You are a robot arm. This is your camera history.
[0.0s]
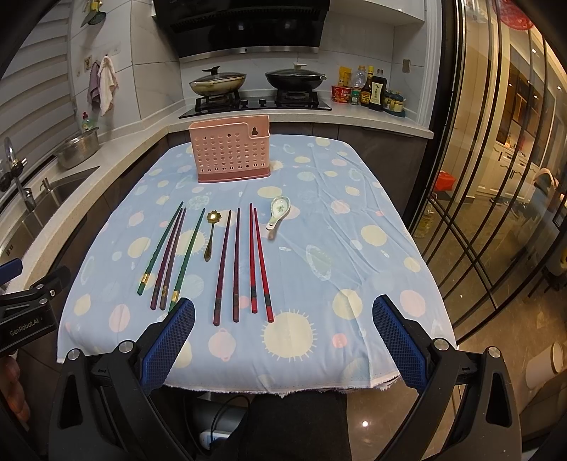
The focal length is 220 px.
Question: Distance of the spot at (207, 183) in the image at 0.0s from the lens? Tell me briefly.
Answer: Somewhere near 20.2 inches.

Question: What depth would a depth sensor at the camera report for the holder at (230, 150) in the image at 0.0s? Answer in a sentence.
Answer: Its depth is about 18.6 inches.

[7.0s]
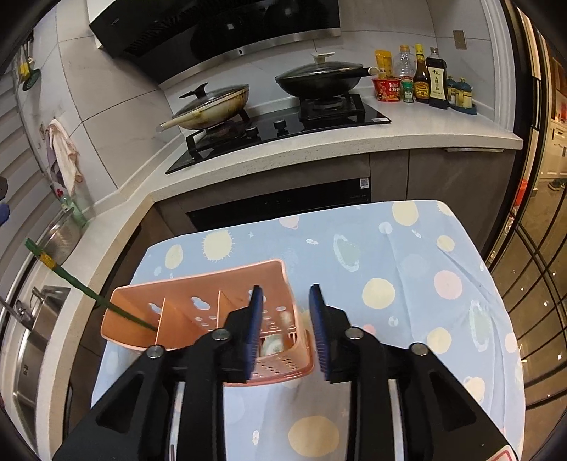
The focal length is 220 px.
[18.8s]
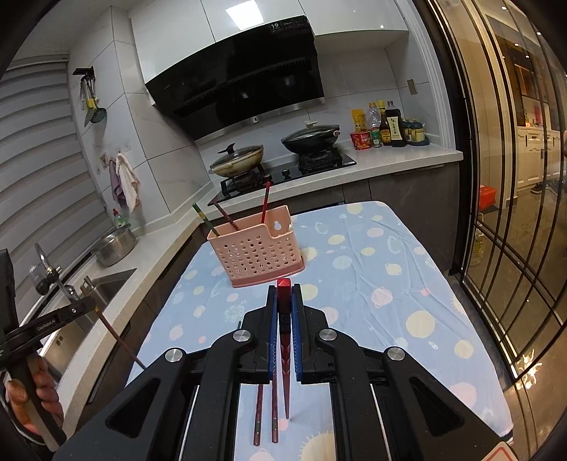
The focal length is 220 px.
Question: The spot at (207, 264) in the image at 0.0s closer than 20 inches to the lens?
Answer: yes

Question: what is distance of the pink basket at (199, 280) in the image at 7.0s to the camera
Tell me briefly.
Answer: 6.8 inches, roughly.

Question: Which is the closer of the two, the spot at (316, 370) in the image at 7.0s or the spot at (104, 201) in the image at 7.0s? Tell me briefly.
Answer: the spot at (316, 370) in the image at 7.0s

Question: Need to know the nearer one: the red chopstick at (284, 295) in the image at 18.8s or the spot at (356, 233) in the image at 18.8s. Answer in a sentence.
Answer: The red chopstick at (284, 295) in the image at 18.8s is the nearer one.

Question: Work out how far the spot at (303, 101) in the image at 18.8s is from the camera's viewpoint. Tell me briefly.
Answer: 44.9 inches from the camera.

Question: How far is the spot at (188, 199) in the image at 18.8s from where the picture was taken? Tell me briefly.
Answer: Close to 46.3 inches.

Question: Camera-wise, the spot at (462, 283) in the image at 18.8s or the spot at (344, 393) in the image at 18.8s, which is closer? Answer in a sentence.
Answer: The spot at (344, 393) in the image at 18.8s sits closer.

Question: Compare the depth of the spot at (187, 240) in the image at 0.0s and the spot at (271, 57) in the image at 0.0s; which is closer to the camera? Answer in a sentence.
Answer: The spot at (187, 240) in the image at 0.0s sits closer.

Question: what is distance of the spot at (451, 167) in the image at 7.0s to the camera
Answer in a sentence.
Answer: It's 19.7 inches away.

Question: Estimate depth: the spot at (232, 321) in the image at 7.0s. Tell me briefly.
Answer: Roughly 3.6 inches.

